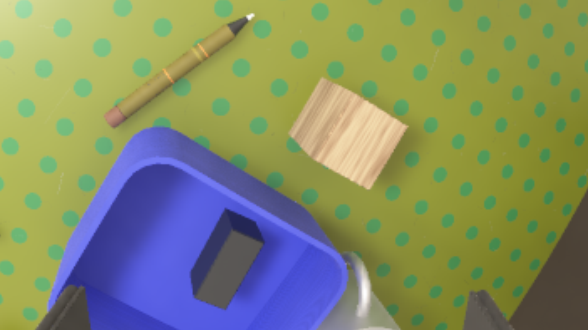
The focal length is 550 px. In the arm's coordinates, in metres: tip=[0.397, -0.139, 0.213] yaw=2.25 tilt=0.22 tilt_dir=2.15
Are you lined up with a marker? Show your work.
Marker: pixel (175, 72)
Spot straight below the gripper: (195, 107)
Error right in the picture ~ -0.016 m
Error up in the picture ~ 0.030 m
Picture right, in the arm's axes = (cos(yaw), sin(yaw)) = (cos(2.25), sin(2.25)) = (-0.628, 0.778)
Picture up, in the arm's axes = (-sin(yaw), cos(yaw)) = (-0.778, -0.628)
Move = error right * picture right + error up * picture up = -0.016 * (-0.628, 0.778) + 0.030 * (-0.778, -0.628) = (-0.013, -0.031) m
New position = tip + move = (0.397, -0.139) + (-0.013, -0.031) = (0.384, -0.170) m
Distance to move = sqrt((-0.013)**2 + (-0.031)**2) = 0.034 m
Lined up (within 0.02 m)? 0.034 >= 0.02, so no
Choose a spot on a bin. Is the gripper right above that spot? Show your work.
Bin: pixel (163, 258)
Spot straight below the gripper: (195, 107)
Error right in the picture ~ -0.032 m
Error up in the picture ~ -0.127 m
Picture right, in the arm's axes = (cos(yaw), sin(yaw)) = (cos(2.25), sin(2.25)) = (-0.628, 0.778)
Picture up, in the arm's axes = (-sin(yaw), cos(yaw)) = (-0.778, -0.628)
Move = error right * picture right + error up * picture up = -0.032 * (-0.628, 0.778) + (-0.127) * (-0.778, -0.628) = (0.119, 0.055) m
New position = tip + move = (0.397, -0.139) + (0.119, 0.055) = (0.516, -0.084) m
Distance to move = sqrt(0.119**2 + 0.055**2) = 0.131 m
Lined up (within 0.02 m)? 0.131 >= 0.02, so no
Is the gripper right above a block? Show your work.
Block: pixel (347, 133)
Spot straight below the gripper: (195, 107)
Error right in the picture ~ 0.098 m
Error up in the picture ~ -0.006 m
Picture right, in the arm's axes = (cos(yaw), sin(yaw)) = (cos(2.25), sin(2.25)) = (-0.628, 0.778)
Picture up, in the arm's axes = (-sin(yaw), cos(yaw)) = (-0.778, -0.628)
Move = error right * picture right + error up * picture up = 0.098 * (-0.628, 0.778) + (-0.006) * (-0.778, -0.628) = (-0.057, 0.080) m
New position = tip + move = (0.397, -0.139) + (-0.057, 0.080) = (0.340, -0.059) m
Distance to move = sqrt((-0.057)**2 + 0.080**2) = 0.098 m
Lined up (within 0.02 m)? 0.098 >= 0.02, so no
